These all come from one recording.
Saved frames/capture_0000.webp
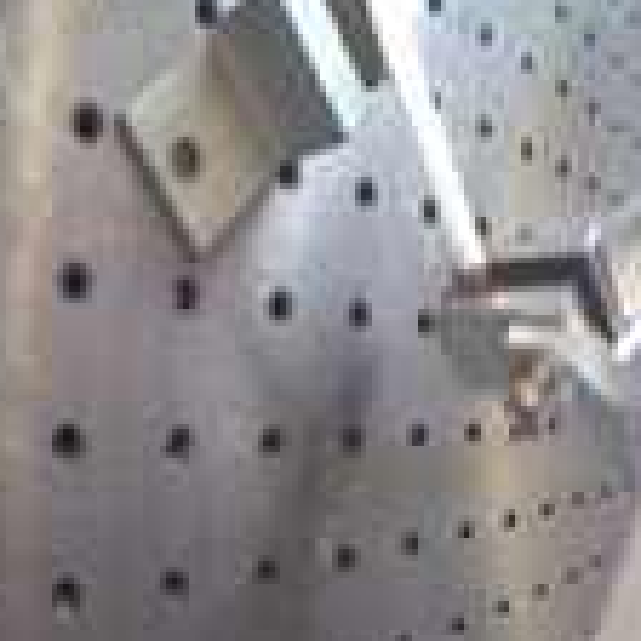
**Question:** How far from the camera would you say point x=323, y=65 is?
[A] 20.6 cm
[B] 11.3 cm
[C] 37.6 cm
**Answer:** B

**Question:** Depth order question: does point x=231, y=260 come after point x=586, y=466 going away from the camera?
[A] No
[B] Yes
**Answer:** A

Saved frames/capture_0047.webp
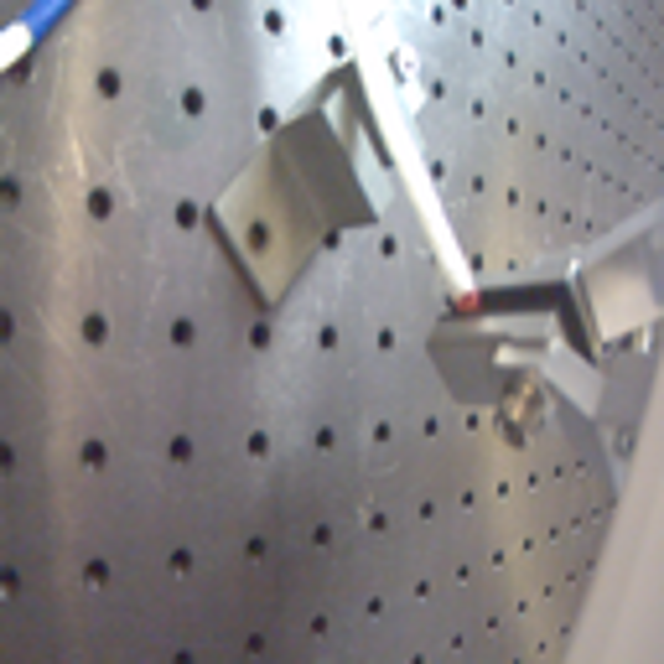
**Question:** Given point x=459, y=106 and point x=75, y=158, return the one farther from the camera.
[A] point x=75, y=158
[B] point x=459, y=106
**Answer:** B

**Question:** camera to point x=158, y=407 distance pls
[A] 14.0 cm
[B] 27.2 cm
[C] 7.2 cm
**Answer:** A

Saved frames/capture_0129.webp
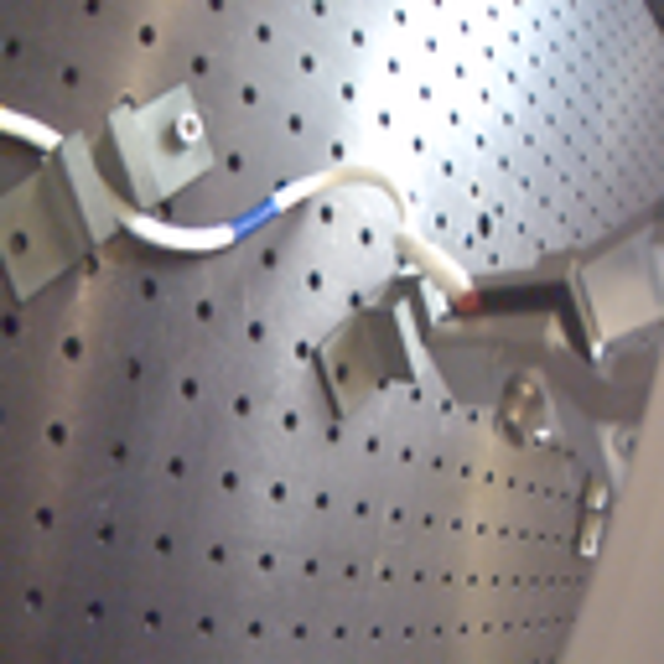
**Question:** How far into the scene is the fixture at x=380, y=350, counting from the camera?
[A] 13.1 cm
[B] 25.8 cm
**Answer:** B

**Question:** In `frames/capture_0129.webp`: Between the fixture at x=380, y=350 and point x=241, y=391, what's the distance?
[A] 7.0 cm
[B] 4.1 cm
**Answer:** A

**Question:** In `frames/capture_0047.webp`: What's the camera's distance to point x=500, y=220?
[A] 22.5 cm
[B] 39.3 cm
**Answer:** A

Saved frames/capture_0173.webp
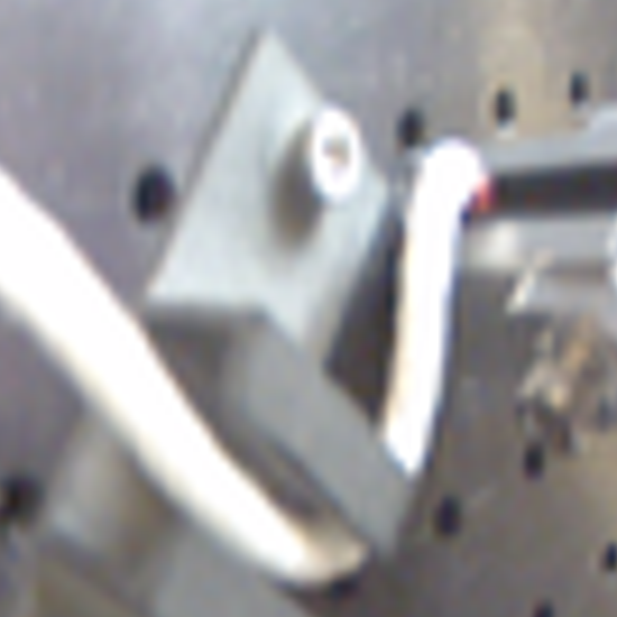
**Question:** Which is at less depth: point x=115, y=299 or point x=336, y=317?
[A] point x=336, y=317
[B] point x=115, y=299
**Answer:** B

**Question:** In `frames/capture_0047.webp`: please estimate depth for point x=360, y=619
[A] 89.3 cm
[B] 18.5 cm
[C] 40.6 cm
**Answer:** B

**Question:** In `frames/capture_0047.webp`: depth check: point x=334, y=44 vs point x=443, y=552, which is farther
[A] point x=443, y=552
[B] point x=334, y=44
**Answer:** A

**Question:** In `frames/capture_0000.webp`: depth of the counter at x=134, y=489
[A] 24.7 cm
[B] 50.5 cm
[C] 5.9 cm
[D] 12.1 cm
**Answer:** D

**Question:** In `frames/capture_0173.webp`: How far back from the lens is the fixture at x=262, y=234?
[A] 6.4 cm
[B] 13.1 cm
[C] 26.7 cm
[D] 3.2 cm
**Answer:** B

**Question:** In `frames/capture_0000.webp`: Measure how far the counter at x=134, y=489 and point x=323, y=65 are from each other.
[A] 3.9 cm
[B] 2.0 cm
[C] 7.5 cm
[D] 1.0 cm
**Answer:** C

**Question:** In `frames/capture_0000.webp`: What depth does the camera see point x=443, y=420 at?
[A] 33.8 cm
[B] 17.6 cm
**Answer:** B

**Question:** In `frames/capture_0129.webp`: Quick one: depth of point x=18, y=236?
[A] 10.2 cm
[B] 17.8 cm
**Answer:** B

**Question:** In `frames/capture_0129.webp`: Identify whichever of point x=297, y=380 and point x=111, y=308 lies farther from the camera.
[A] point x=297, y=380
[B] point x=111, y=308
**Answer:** A

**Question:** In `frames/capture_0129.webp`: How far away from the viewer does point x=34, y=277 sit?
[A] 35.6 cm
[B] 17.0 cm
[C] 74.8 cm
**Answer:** B

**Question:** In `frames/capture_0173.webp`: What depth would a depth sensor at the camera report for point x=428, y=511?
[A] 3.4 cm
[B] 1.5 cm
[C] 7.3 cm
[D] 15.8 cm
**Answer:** D

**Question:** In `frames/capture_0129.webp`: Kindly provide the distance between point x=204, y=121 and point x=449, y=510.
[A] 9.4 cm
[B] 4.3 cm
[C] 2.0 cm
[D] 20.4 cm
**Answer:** D

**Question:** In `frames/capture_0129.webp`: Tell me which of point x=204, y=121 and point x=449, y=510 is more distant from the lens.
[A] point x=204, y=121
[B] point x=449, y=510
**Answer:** B

